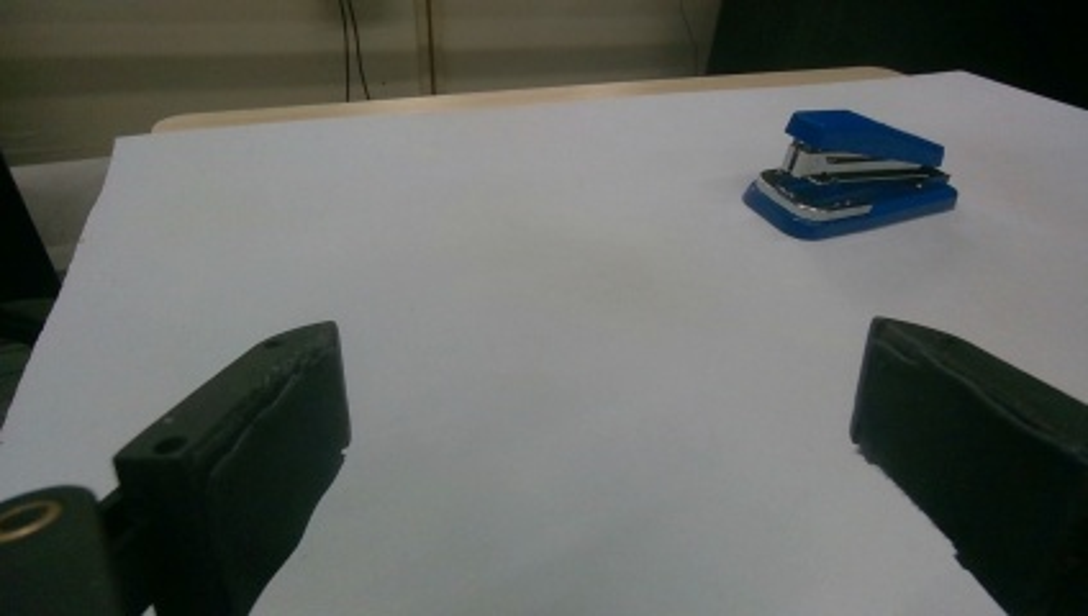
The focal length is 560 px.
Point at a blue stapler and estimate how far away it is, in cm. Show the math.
Pixel: (858, 180)
Endpoints: (850, 111), (850, 232)
Span in pixels = 232 - 111 = 121 px
True span ≈ 6.5 cm
Distance from the camera = focal length * true span / span in pixels = 560 * 6.5 / 121 = 30.1 cm
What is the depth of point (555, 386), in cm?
20.9
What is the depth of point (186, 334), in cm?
21.8
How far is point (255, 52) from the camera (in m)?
1.228
